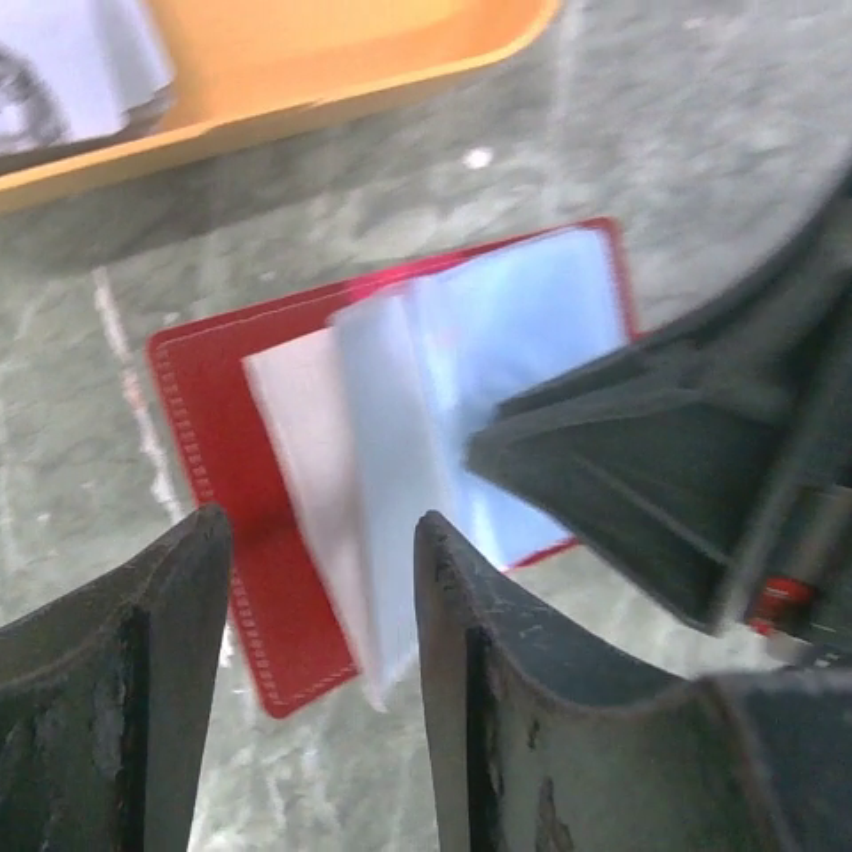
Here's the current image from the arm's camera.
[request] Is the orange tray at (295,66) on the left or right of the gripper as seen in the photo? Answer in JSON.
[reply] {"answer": "left"}
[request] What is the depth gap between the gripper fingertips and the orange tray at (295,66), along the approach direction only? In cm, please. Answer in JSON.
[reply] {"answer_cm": 12.1}
